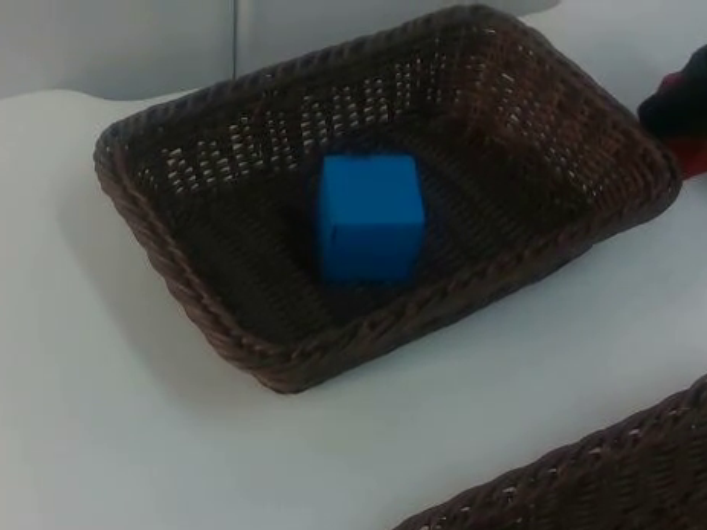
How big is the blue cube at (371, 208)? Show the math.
Real span ~ 6.8 cm
Opposite edges: (371, 156), (371, 281)
Span in pixels = 281 - 156 = 125 px
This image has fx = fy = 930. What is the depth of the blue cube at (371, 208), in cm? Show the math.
Distance from the camera = focal length * real span / span in pixels = 930 * 6.8 / 125 = 50.6 cm
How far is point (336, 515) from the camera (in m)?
0.47
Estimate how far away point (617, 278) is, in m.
0.57
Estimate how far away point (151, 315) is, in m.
0.54
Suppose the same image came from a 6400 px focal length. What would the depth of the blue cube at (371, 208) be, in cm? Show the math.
Distance from the camera = focal length * real span / span in pixels = 6400 * 6.8 / 125 = 348.2 cm
